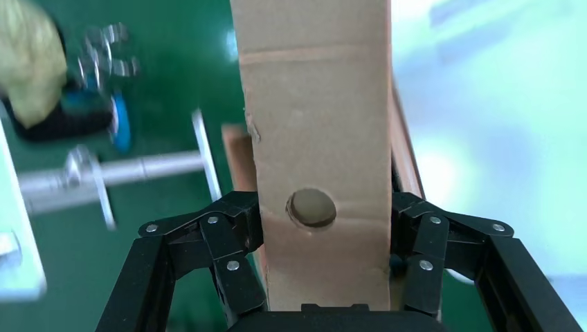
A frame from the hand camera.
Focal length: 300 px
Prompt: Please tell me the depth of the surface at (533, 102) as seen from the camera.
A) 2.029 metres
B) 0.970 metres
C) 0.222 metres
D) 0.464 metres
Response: D

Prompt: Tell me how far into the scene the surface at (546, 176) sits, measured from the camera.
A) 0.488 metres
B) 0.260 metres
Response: A

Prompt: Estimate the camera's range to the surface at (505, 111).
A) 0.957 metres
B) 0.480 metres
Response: B

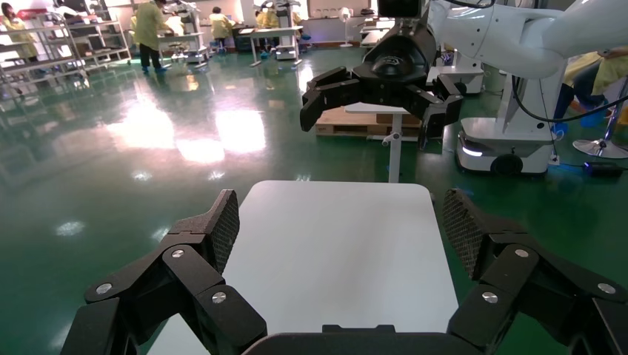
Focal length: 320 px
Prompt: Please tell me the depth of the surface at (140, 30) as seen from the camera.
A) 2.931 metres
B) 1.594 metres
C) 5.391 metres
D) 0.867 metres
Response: C

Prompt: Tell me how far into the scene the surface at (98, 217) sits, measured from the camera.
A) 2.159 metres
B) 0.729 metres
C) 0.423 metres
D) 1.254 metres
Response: A

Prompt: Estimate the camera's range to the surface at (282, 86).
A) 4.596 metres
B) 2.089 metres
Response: A

